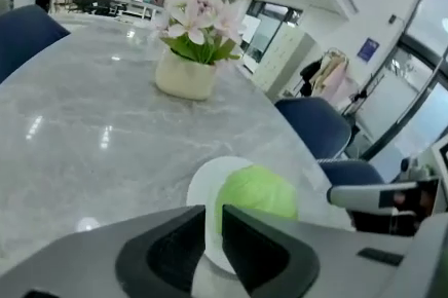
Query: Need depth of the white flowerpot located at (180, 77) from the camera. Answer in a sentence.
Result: Seen from the camera, the white flowerpot located at (180, 77) lies at a depth of 262 mm.
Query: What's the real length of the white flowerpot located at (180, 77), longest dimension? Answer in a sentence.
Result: The real-world length of the white flowerpot located at (180, 77) comes to approximately 115 mm.
